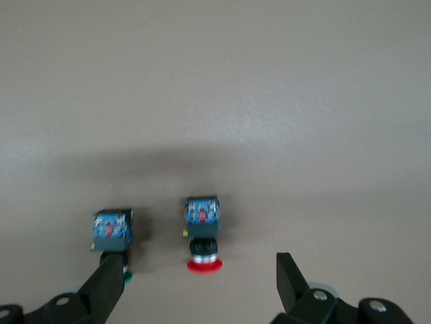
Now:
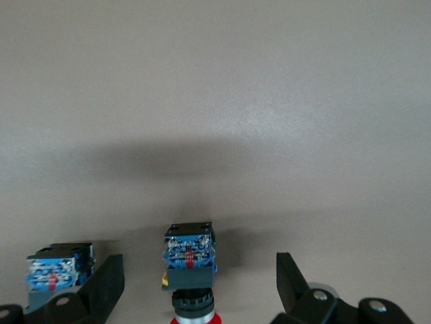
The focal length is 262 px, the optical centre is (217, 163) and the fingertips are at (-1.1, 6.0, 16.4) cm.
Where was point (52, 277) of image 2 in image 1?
[109, 229]
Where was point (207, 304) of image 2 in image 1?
[213, 249]
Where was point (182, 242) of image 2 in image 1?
[198, 207]
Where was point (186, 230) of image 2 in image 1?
[200, 199]
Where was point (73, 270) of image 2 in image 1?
[123, 224]
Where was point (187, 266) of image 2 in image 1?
[201, 223]
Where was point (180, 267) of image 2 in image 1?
[196, 223]
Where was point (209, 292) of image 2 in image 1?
[215, 241]
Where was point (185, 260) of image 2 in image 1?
[199, 218]
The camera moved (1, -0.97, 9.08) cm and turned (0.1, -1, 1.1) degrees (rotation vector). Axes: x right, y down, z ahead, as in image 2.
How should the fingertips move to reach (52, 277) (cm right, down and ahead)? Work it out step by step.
Match in image 1: (109, 229)
Lens distortion: small
Corrected for the turn = (109, 229) rotated by (-0.1, 1, -1.1) degrees = (116, 231)
Disparity in x = 116 − 52 = 64 px
Pixels from centre = 116 − 217 = -101 px
Depth = (focal length × move right − pixels from centre × move ahead) ÷ disparity = (262 × 1 − (-101) × 9.08) ÷ 64 = (262 − (-917.08)) ÷ 64 = 1179.08 ÷ 64 = 18.4 cm
Right of the camera ≈ -11.7 cm
Down from the camera ≈ 8.2 cm
From the fingertips = (right, down, depth) − fingertips = (-11.7, 8.2, 18.4) − (-1.1, 6.0, 16.4) = (-10.6, 2.2, 2.0) cm
Would the fingertips close on that exact spot? no
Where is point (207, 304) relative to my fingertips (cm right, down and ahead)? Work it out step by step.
Match in image 1: (213, 249)
Lens distortion: small
Corrected for the turn = (213, 249) rotated by (-0.1, 1, -1.1) degrees = (219, 250)
Disparity in y = 250 − 304 = -54 px
Pixels from centre = 250 − 163 = 87 px
Depth = (focal length × move down − pixels from centre × move ahead) ÷ disparity = (262 × (-0.97) − 87 × 9.08) ÷ (-54) = (-254.14 − 789.96) ÷ (-54) = -1044.1 ÷ (-54) = 19.3 cm
Right of the camera = (x − centre x) × depth ÷ focal length = (207 − 217) × 19.3 ÷ 262 = -0.7 cm
Down from the camera = (y − centre y) × depth ÷ focal length = (304 − 163) × 19.3 ÷ 262 = 10.4 cm
From the fingertips = (right, down, depth) − fingertips = (-0.7, 10.4, 19.3) − (-1.1, 6.0, 16.4) = (0.4, 4.4, 2.9) cm
Would the fingertips close on that exact spot? no
